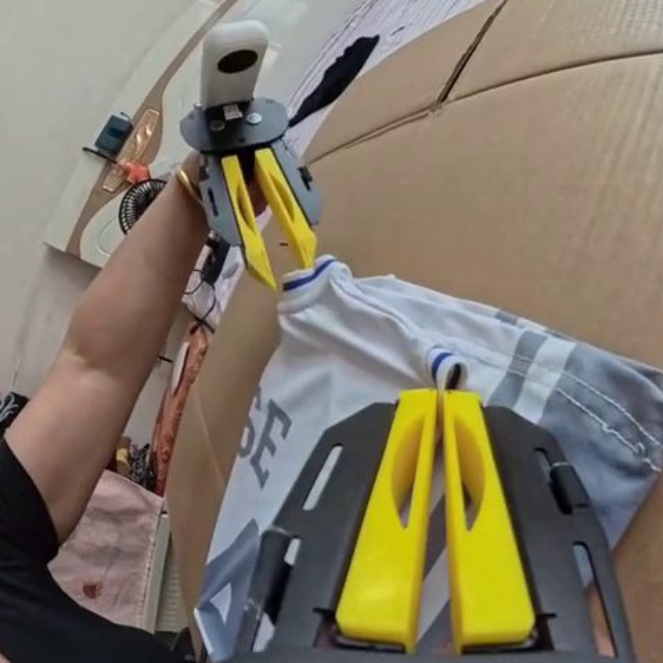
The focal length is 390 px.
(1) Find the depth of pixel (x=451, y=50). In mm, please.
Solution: 559 millimeters
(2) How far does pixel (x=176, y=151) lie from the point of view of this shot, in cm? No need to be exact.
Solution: 164 centimeters
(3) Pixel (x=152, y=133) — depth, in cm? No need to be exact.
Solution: 161 centimeters
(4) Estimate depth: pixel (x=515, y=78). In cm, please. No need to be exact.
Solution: 37 centimeters
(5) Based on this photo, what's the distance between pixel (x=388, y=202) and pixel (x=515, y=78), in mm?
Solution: 219 millimeters
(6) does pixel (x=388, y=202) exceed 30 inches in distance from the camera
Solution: no
